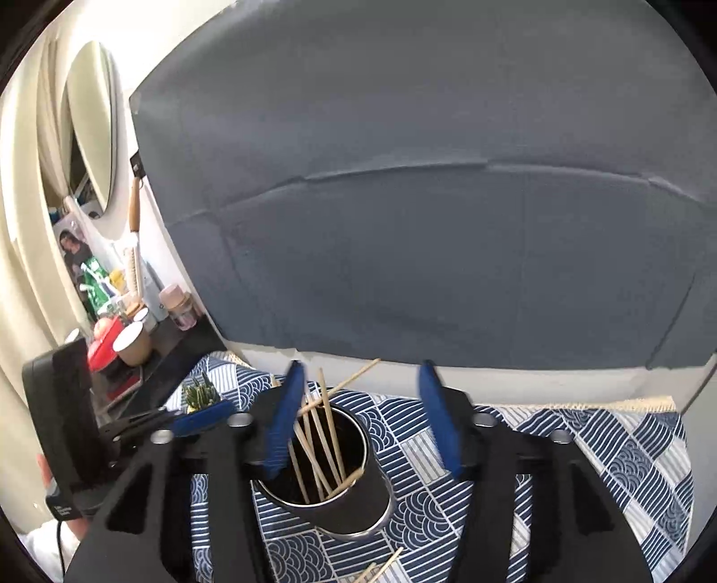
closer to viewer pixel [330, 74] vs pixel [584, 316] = pixel [330, 74]
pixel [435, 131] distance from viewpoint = 23.4 cm
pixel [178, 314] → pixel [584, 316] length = 77.7 cm
